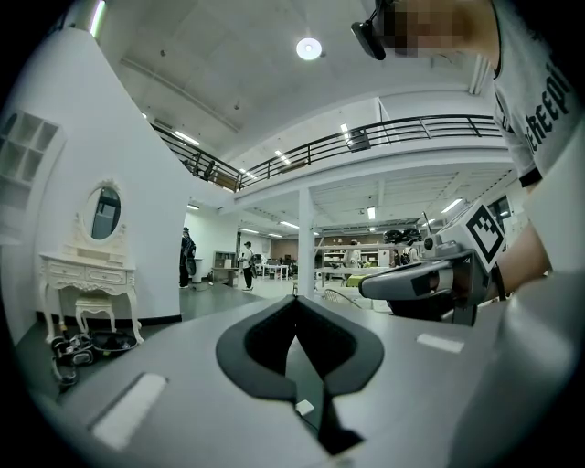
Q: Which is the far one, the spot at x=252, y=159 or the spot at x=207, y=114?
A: The farther one is the spot at x=252, y=159.
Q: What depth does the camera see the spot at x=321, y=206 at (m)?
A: Maybe 4.22 m.
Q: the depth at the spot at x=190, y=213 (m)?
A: That's 3.63 m.
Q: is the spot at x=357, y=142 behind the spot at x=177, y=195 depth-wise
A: yes
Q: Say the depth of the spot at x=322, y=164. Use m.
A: The spot at x=322, y=164 sits about 2.49 m away.
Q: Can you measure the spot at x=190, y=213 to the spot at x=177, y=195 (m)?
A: ~2.73 m
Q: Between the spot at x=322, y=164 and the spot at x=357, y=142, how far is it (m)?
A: Estimated: 0.95 m.
